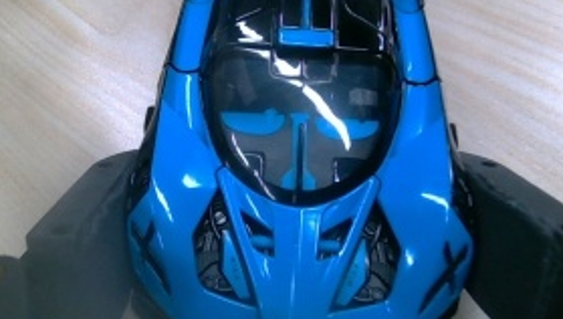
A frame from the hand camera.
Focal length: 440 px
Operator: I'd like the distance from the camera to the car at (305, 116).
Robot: It's roughly 0.080 m from the lens.
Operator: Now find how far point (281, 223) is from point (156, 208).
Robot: I get 0.021 m.
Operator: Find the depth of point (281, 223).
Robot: Estimated at 0.073 m.
